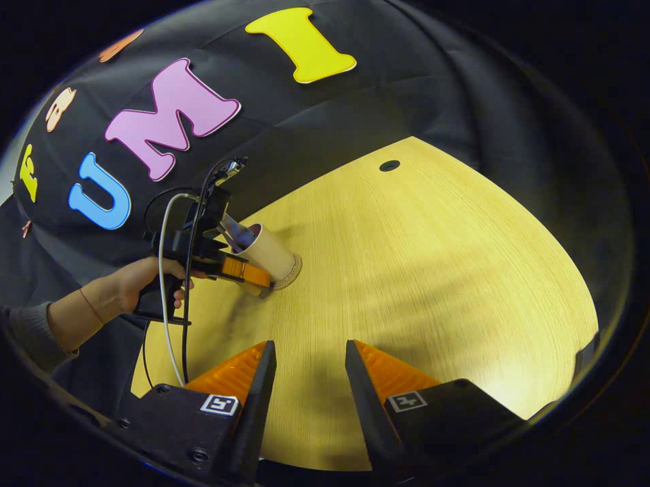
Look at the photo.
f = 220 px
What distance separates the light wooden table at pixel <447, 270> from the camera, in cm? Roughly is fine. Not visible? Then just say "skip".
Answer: 24 cm
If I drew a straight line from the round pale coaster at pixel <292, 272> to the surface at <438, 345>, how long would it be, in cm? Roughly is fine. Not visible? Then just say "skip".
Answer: 27 cm
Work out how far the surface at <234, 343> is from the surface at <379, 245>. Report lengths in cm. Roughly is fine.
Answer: 31 cm
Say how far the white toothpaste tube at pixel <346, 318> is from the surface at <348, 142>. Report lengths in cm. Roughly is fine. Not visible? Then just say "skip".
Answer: skip
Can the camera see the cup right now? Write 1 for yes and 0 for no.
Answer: 1
